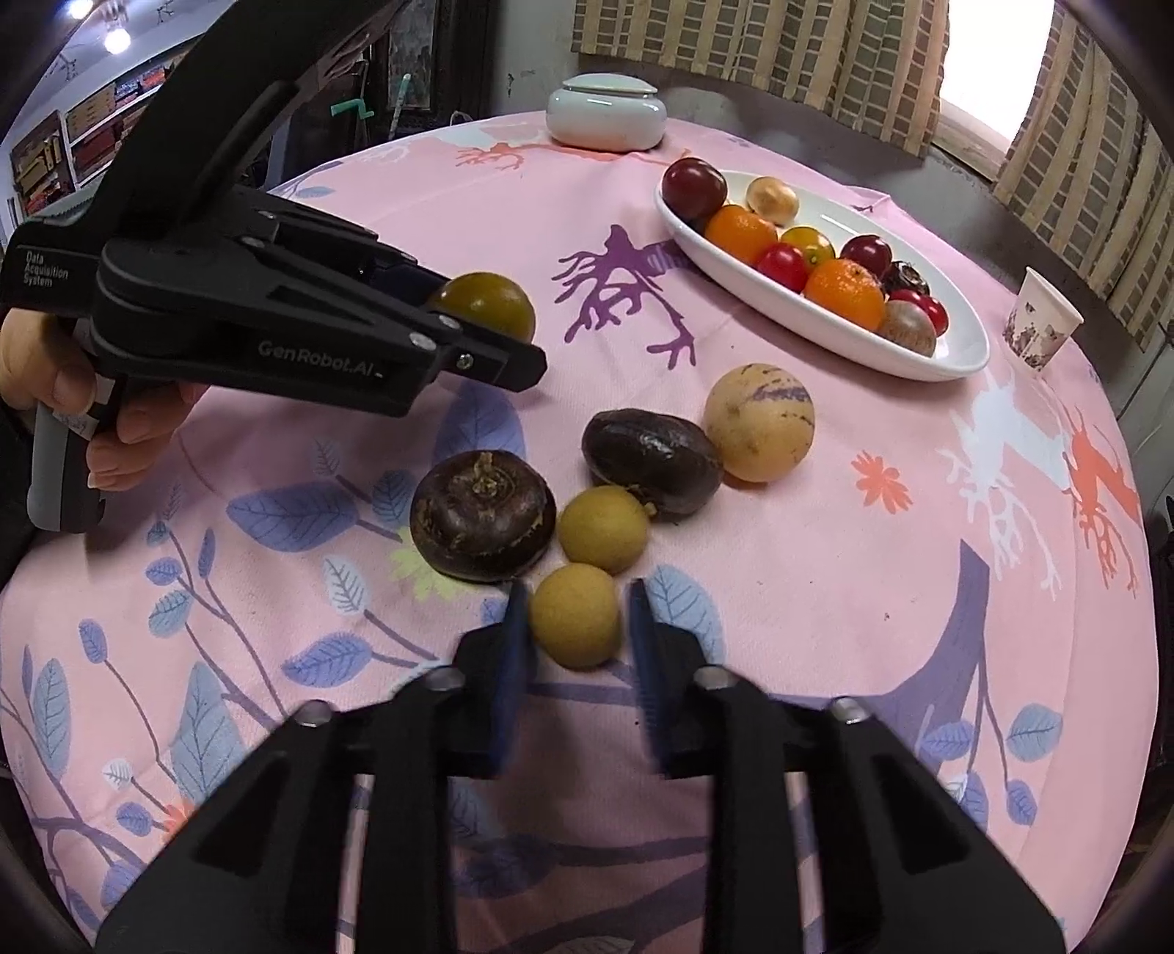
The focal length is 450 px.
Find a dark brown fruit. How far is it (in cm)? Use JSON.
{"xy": [483, 508], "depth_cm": 12.3}
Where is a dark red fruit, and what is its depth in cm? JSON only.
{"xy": [695, 190], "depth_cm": 21.4}
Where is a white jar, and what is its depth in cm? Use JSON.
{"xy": [596, 111], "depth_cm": 35.7}
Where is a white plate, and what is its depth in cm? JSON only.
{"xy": [850, 339], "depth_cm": 17.4}
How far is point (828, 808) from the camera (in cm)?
5.3
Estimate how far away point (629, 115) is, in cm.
36.0
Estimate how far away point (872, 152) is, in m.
0.625
